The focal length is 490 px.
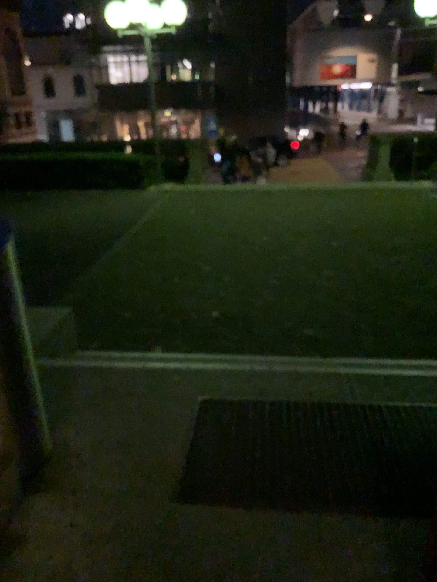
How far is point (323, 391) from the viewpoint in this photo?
2.59 m

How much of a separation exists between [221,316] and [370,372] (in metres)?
1.98

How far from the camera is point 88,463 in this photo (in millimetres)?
2127

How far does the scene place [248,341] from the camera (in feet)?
13.3

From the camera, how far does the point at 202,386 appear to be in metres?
2.69

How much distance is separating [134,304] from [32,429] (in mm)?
2754

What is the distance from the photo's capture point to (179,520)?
5.90 feet

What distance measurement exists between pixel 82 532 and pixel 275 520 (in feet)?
2.28

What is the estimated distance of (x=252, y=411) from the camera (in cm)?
243

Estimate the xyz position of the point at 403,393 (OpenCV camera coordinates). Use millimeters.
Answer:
(950, 558, 2531)

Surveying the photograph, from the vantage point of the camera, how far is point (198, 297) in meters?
4.93

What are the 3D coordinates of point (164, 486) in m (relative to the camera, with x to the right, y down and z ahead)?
(-0.22, 0.81, 1.98)

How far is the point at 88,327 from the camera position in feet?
14.2

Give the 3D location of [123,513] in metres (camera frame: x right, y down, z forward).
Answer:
(-0.35, 0.86, 1.84)

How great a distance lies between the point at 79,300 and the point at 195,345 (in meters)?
1.55

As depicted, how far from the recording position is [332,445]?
84.9 inches

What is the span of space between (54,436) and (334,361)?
63.0 inches

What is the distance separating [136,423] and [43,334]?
1.32 metres
